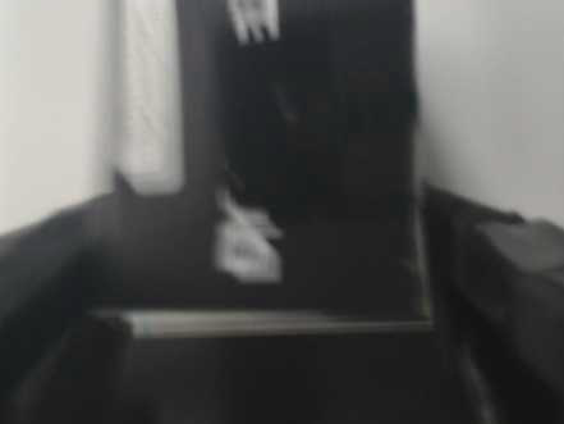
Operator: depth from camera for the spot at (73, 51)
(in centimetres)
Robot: Depth: 18 cm.
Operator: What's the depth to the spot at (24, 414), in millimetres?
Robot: Looks like 118 mm.
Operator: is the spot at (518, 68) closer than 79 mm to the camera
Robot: no
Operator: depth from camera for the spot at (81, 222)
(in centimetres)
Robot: 12 cm or so.
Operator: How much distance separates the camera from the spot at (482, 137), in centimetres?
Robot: It's roughly 17 cm from the lens.
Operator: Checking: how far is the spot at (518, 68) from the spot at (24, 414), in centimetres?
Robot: About 12 cm apart.
